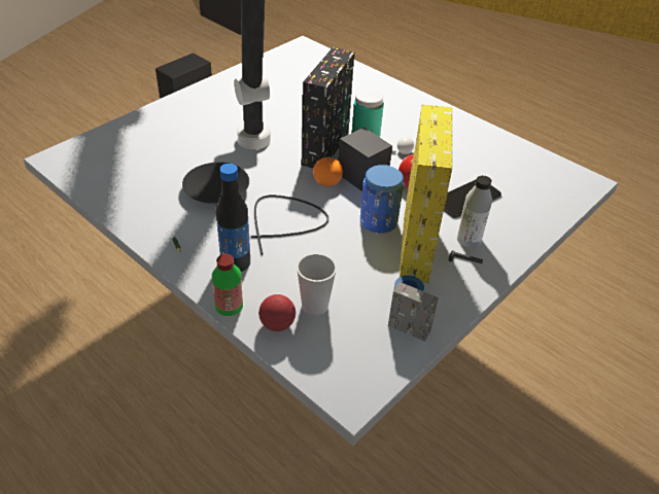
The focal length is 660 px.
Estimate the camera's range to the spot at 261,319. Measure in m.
Around 1.17 m.
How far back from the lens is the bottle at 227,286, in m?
Around 1.16 m.
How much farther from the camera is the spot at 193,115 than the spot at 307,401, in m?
Around 0.60 m.
